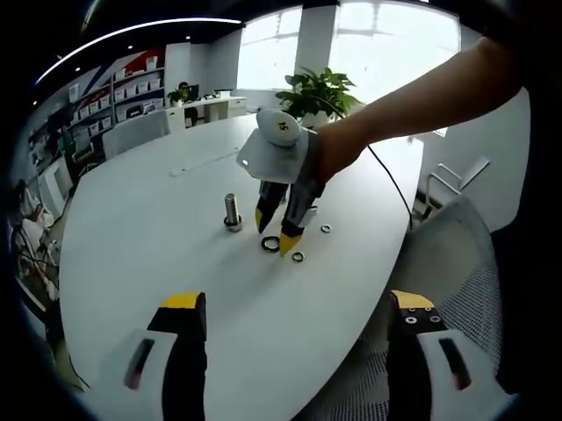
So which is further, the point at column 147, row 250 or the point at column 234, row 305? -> the point at column 147, row 250
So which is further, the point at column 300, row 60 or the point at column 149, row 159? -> the point at column 300, row 60
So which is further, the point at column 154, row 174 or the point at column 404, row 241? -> the point at column 154, row 174
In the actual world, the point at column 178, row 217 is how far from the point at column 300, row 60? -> approx. 297 cm
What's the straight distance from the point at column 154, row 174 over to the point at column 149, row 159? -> approx. 20 cm
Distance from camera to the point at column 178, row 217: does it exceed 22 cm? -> yes
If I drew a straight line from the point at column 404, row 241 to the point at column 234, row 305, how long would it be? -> approx. 34 cm
